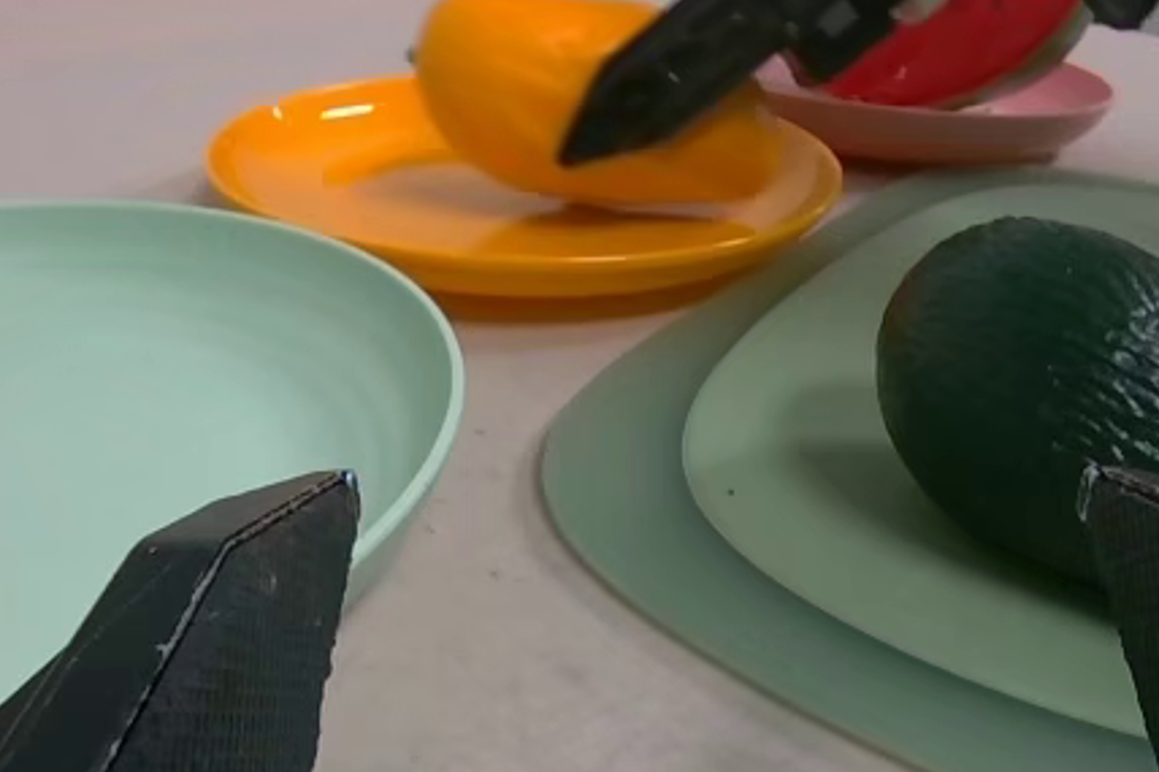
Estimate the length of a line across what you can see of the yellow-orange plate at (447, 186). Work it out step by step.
True size: about 16.1 cm
Edge pixels: (209, 156), (802, 232)
Size in the image = sqrt((802 - 209)^2 + (232 - 156)^2) = 598 px
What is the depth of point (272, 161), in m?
0.314
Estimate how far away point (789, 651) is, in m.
0.155
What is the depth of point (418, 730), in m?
0.140
